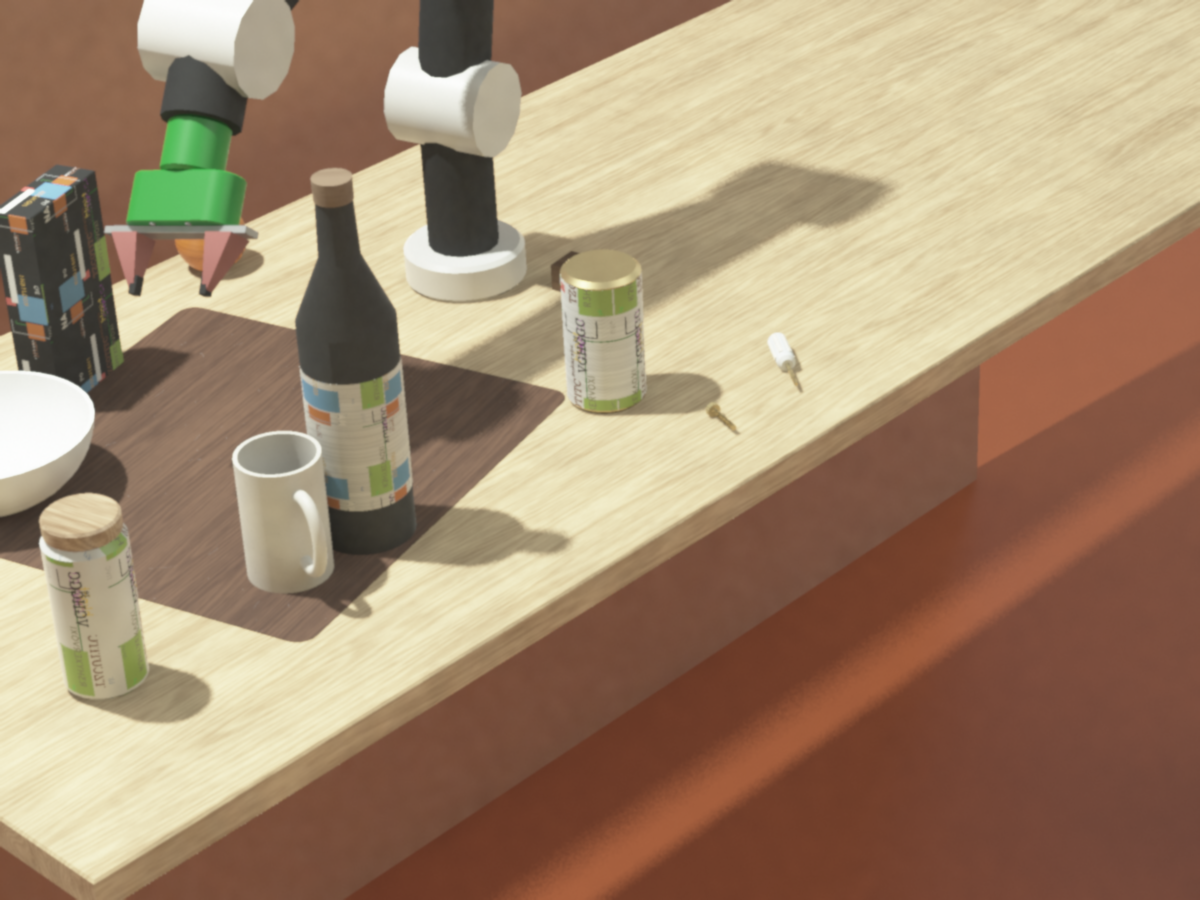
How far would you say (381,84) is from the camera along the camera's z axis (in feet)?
9.544

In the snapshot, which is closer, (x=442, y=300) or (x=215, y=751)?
(x=215, y=751)

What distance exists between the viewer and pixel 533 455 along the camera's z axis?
2.297 m

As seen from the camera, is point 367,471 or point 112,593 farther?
point 367,471

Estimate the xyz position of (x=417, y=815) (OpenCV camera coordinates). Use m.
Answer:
(-0.214, 0.429, 3.352)

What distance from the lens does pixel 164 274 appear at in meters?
2.601

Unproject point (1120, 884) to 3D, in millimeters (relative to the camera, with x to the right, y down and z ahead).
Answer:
(596, 497, 3264)

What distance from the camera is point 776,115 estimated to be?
9.313 ft

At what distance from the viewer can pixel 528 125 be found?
9.333 ft

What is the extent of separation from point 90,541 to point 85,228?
48.1 centimetres

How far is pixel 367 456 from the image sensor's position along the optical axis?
2137 millimetres

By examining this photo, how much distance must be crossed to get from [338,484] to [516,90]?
494 millimetres

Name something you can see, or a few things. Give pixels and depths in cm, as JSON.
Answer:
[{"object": "bottle", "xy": [354, 382], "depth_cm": 210.3}, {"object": "can", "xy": [603, 331], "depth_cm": 230.5}]

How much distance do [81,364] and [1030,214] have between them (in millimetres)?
875

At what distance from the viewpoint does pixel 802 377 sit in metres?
2.386

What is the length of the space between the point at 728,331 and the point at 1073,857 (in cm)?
111.5

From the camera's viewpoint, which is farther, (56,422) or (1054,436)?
(1054,436)

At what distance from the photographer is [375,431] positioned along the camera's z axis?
2129mm
